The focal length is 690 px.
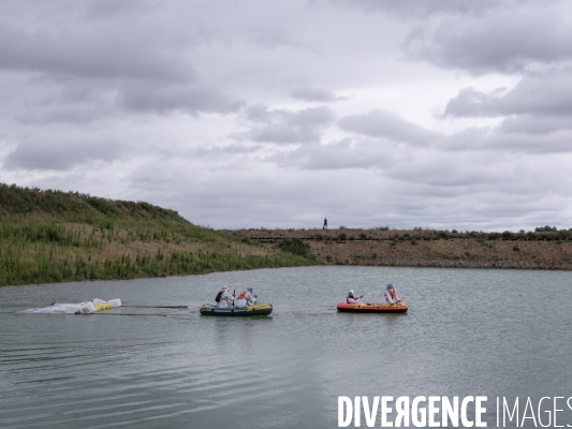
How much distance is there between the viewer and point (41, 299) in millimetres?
32592

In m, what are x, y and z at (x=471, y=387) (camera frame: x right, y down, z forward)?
(4.57, 4.27, 16.96)

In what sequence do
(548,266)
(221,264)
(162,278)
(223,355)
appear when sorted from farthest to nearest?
1. (548,266)
2. (221,264)
3. (162,278)
4. (223,355)

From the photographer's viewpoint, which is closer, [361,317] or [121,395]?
[121,395]

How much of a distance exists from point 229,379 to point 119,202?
57.0m

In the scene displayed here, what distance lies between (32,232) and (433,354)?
33.4 meters

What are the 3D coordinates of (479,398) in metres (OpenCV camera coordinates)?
(4.46, 4.25, 15.89)

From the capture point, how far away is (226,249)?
66956 mm

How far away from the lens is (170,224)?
7235 cm

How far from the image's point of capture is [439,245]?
79460mm

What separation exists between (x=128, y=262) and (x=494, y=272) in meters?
36.1

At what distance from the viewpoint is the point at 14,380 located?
52.3 feet

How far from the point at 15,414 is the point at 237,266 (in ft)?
155

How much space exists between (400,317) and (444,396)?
14.6 meters

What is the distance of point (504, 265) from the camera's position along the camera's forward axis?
72.2 m

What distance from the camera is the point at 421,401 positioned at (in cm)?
1562

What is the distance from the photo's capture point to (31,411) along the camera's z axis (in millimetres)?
13606

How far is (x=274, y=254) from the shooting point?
72.3 m

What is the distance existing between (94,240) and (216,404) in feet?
123

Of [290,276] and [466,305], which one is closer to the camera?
[466,305]

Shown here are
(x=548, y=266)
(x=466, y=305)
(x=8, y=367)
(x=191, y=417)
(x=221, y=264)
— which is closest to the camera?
(x=191, y=417)

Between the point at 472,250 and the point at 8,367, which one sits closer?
the point at 8,367

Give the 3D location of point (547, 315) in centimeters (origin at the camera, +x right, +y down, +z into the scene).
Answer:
(1217, 471, 3194)
